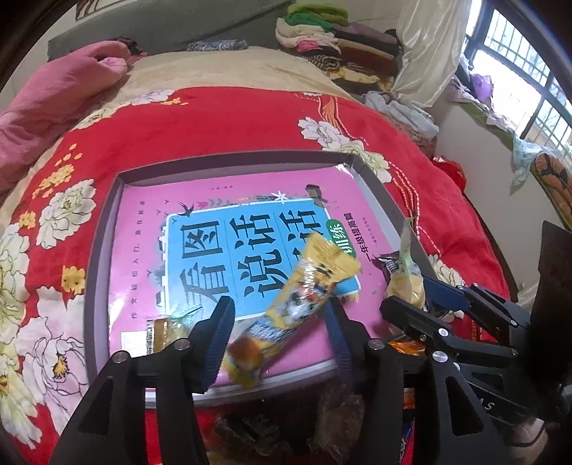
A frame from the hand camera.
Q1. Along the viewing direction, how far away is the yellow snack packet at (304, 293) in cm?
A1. 13.9 centimetres

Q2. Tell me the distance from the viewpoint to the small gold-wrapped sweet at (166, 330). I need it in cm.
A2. 12.4 centimetres

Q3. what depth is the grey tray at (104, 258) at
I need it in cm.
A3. 15.3 centimetres

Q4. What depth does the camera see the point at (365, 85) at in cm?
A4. 121.2 centimetres

